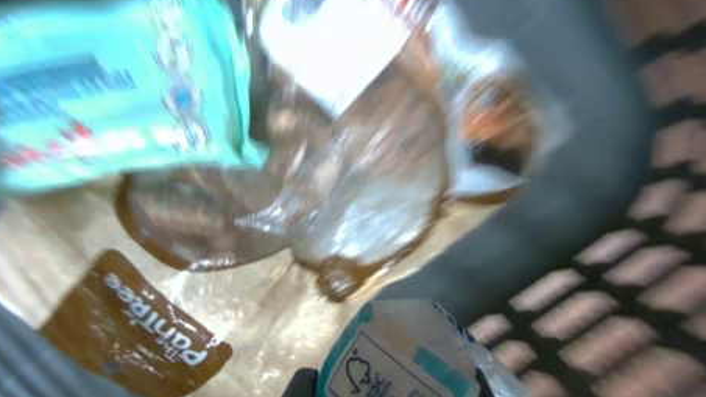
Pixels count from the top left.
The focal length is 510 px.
1. I'm trying to figure out if the point at x=94, y=375 or the point at x=114, y=271 is closer to the camera. Which?
the point at x=114, y=271
2. The point at x=192, y=112 or the point at x=477, y=114, which one's closer?
the point at x=192, y=112
3. The point at x=130, y=154: less than 20 inches from camera?
yes
